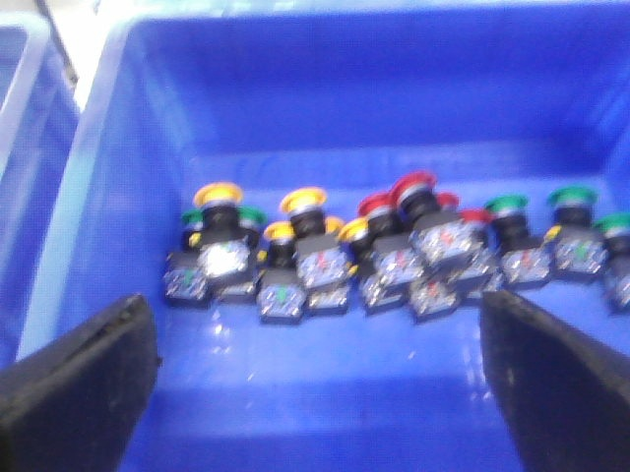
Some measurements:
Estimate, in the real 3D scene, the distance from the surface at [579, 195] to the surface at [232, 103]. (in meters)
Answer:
0.306
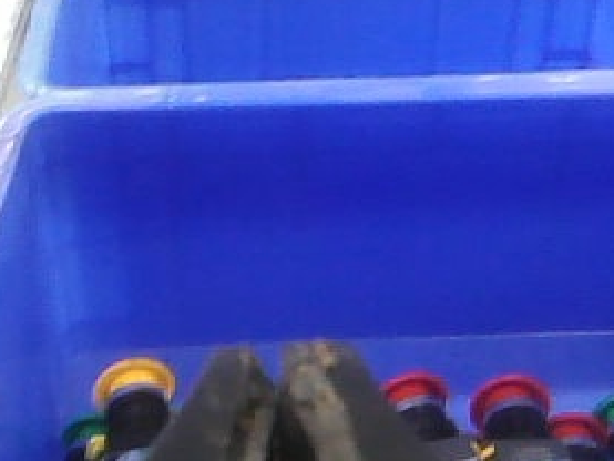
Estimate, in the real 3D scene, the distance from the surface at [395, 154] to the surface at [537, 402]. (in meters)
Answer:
0.140
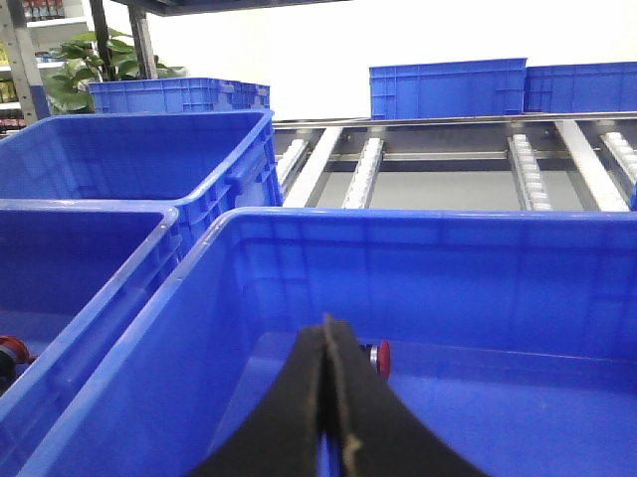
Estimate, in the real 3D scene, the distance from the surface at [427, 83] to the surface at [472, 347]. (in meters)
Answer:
1.051
